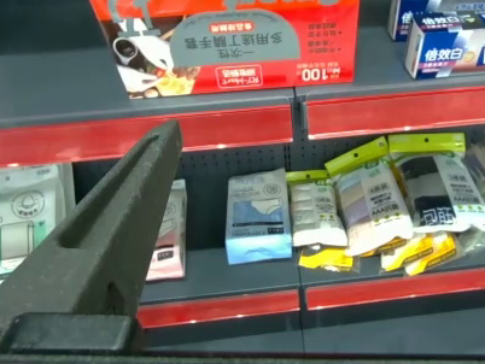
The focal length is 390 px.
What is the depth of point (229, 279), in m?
0.732
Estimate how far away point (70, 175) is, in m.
0.755
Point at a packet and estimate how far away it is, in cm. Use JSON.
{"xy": [319, 229], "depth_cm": 77.0}
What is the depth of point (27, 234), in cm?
67.7
